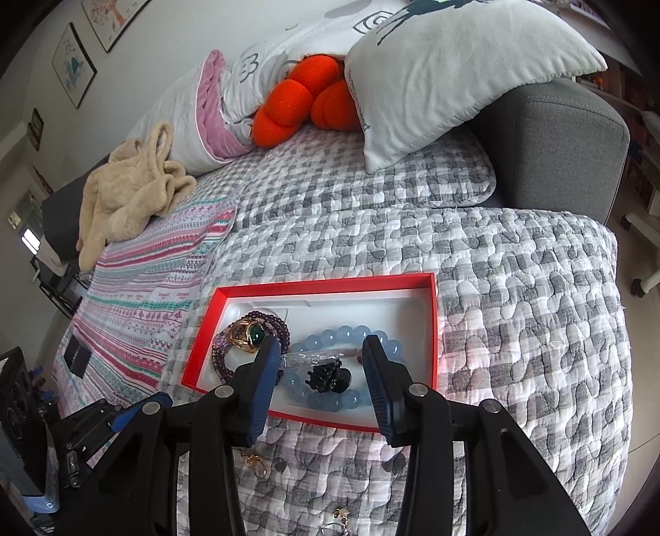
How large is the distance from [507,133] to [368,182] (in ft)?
0.693

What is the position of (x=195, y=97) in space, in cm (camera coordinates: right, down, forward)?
(-43.4, -61.7, 62.0)

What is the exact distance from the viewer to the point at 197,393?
22.1 cm

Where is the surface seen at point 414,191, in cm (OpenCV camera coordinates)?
(12.3, -11.6, 30.7)

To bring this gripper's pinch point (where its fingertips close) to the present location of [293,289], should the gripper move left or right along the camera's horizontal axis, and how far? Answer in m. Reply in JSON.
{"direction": "left", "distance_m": 0.023}

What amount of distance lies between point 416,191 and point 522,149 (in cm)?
15.6

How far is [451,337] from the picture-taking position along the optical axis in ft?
0.556

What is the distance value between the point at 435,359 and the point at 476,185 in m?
0.268

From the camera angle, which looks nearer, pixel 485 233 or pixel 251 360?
pixel 251 360

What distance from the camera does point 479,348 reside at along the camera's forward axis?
0.155 metres

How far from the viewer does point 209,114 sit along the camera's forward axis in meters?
0.645

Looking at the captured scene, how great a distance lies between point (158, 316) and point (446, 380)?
1.552ft

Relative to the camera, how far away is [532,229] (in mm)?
186

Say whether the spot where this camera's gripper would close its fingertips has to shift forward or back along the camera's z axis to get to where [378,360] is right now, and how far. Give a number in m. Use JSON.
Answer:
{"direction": "back", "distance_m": 0.034}

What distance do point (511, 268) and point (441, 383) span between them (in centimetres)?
11.8

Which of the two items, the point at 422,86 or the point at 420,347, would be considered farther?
the point at 422,86

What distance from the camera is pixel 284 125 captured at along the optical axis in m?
0.568

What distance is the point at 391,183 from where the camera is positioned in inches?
12.89

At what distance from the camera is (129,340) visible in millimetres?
417

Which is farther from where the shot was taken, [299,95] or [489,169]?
[299,95]

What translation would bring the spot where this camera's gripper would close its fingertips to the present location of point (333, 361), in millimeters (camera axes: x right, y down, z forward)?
(5, 12, 11)

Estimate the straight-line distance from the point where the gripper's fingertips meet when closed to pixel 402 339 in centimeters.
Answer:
4.9

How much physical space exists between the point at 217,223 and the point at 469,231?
429 mm

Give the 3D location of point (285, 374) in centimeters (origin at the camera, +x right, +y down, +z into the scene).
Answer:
(-2.5, 6.4, 15.9)

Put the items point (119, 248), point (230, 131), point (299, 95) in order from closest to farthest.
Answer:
point (299, 95) < point (230, 131) < point (119, 248)

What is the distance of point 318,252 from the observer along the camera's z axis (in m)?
0.277

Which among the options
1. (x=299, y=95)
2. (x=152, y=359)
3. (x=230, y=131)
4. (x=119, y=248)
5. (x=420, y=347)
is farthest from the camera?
(x=119, y=248)
